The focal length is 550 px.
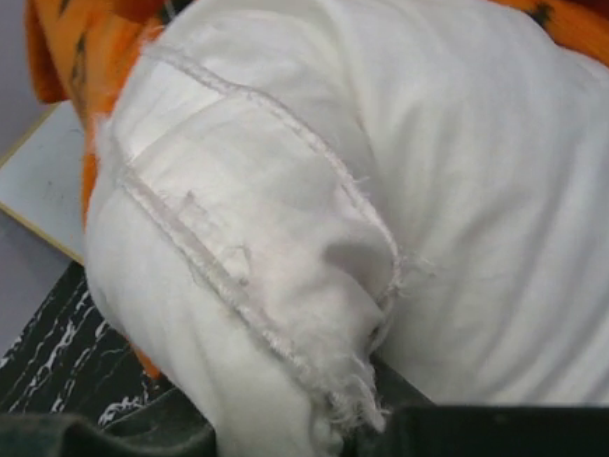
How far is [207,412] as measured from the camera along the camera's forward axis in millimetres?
83

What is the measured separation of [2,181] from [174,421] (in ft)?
2.506

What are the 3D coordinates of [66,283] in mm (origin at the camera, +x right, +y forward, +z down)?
(-330, 777, 78)

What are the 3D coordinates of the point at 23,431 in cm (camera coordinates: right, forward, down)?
(-1.8, 3.5, 1.3)

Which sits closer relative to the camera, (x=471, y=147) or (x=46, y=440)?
(x=46, y=440)

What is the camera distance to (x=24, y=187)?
2.425 ft

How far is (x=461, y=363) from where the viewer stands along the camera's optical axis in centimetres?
14.0

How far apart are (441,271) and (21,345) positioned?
2.443ft

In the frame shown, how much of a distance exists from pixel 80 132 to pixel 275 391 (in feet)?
2.498

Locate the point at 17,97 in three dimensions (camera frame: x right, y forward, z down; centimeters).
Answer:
(-37.6, 74.9, -17.1)

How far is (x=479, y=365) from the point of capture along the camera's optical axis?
0.460 feet

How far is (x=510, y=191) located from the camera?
0.468ft

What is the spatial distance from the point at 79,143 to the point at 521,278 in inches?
28.59

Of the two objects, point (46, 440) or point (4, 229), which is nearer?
point (46, 440)

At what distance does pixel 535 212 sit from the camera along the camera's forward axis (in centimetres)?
14.3

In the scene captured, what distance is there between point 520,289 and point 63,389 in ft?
2.099

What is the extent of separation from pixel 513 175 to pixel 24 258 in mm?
800

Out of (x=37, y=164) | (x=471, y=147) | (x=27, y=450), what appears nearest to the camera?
(x=27, y=450)

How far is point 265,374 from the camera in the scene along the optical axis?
8.3 centimetres

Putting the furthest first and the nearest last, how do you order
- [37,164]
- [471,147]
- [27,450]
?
[37,164] > [471,147] > [27,450]

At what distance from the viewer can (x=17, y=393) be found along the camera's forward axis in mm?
690

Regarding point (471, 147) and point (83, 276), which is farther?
point (83, 276)

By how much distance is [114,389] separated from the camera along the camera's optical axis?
0.613 m
